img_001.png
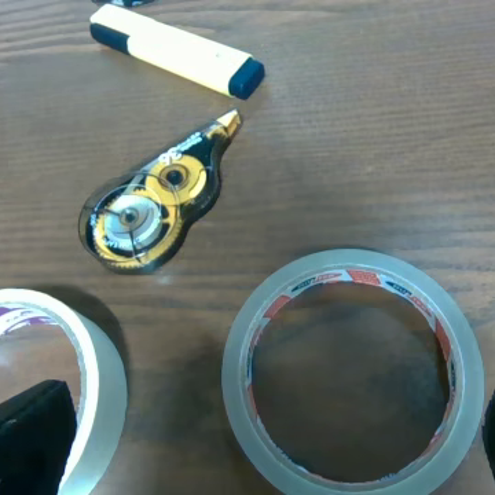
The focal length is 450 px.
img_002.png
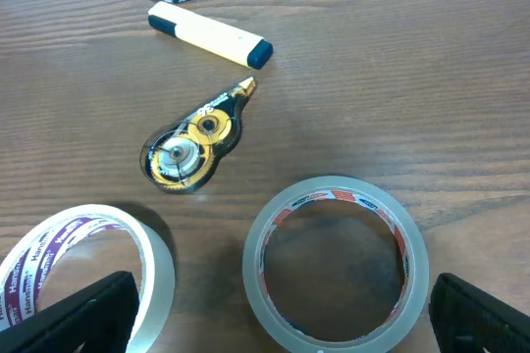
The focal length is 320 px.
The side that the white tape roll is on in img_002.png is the left.
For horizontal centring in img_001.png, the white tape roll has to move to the left.
